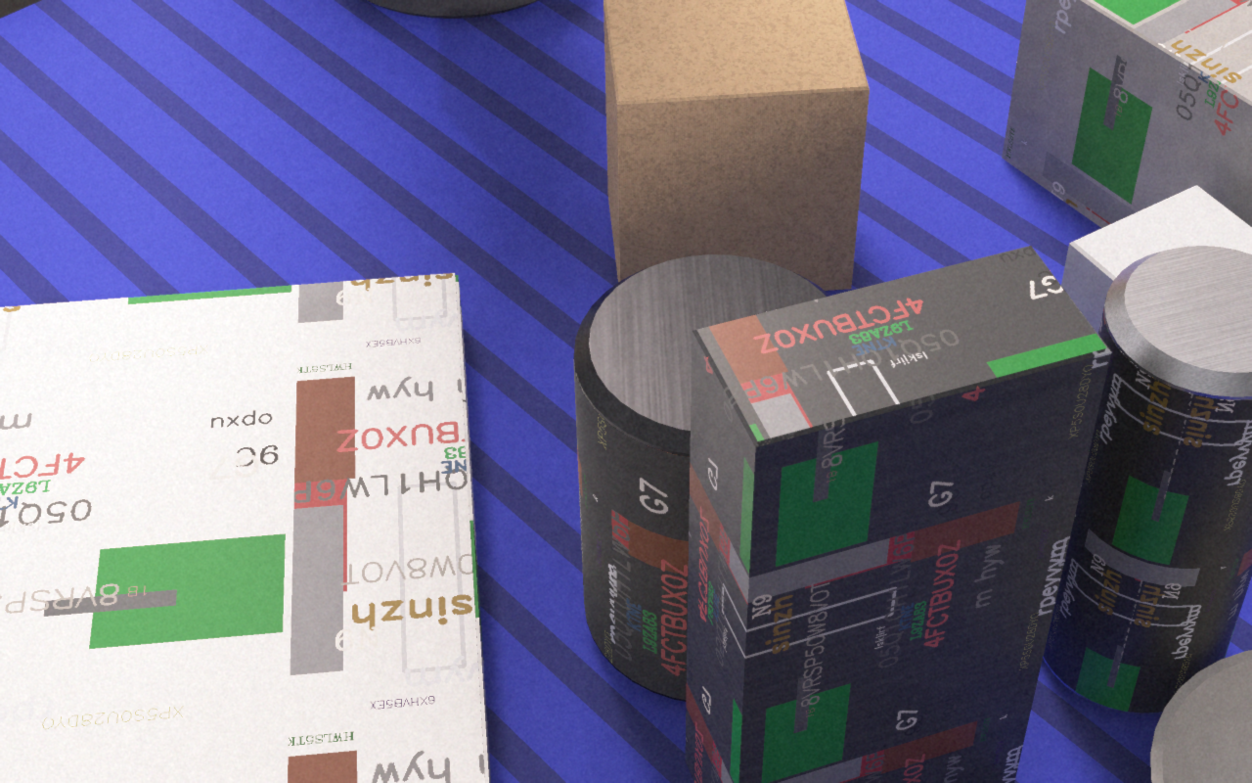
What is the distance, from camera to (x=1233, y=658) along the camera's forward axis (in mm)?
540

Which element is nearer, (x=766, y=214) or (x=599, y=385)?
(x=599, y=385)

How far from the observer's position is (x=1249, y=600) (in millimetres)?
586

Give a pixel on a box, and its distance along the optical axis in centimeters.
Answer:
(883, 525), 44.0 centimeters

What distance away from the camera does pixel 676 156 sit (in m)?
0.635

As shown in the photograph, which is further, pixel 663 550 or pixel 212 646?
pixel 212 646

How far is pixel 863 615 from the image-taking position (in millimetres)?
461

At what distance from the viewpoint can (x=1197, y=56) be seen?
0.636 m

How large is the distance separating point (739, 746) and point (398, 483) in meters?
0.157

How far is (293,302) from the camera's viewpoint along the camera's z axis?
649mm

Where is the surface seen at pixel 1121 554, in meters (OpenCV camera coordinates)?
(0.128, 0.042, 0.512)

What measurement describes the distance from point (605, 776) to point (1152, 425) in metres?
0.178

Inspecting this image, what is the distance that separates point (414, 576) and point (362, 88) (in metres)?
0.266

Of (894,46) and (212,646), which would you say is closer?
(212,646)

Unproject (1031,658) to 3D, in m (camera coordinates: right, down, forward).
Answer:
(0.102, 0.067, 0.499)

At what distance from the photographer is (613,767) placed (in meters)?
0.547

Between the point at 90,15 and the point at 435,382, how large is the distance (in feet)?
0.928

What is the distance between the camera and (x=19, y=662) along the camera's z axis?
0.548 m
